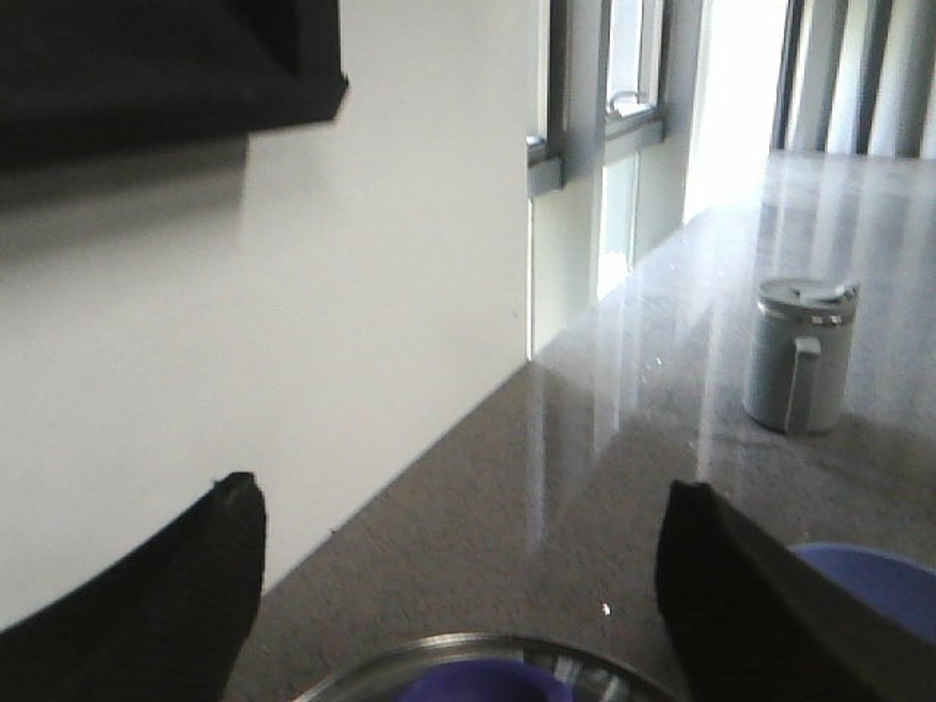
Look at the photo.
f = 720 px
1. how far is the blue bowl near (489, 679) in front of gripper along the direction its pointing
about 93 millimetres
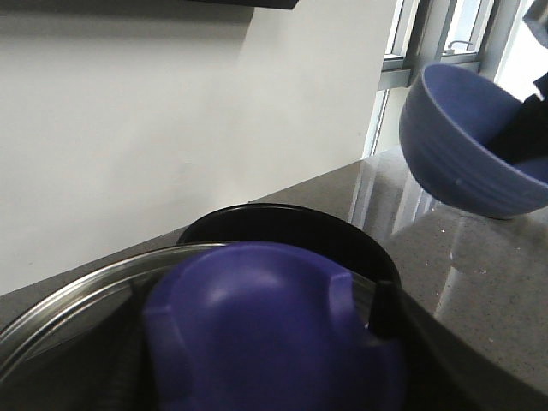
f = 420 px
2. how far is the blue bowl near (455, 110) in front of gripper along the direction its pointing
about 293 millimetres
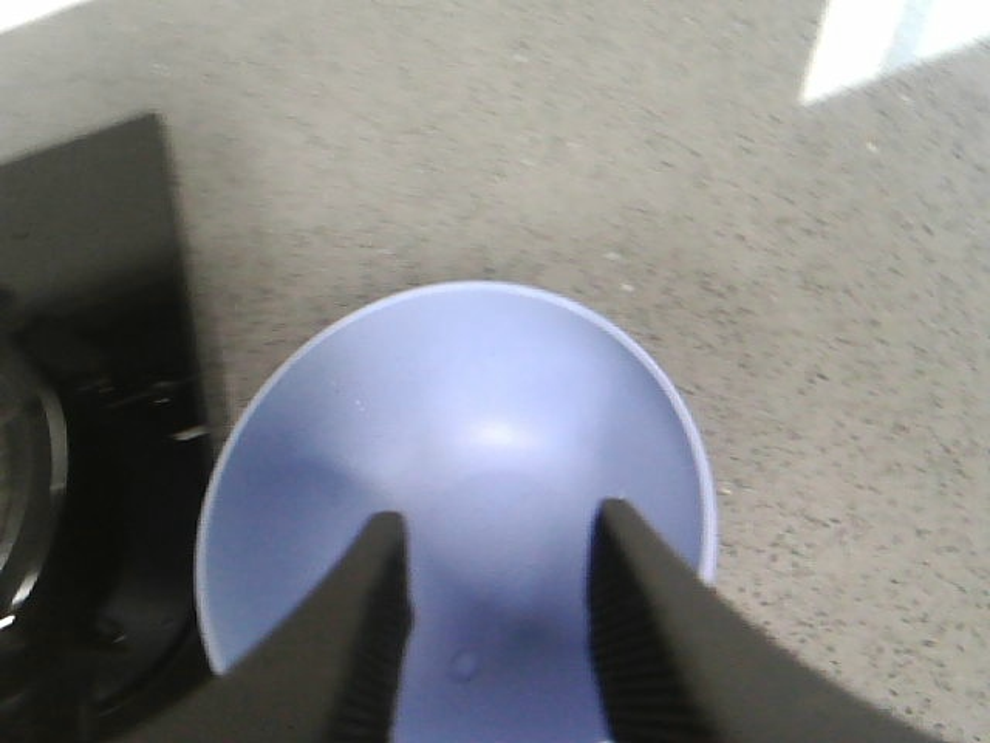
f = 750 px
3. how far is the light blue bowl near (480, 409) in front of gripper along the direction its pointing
about 162 millimetres
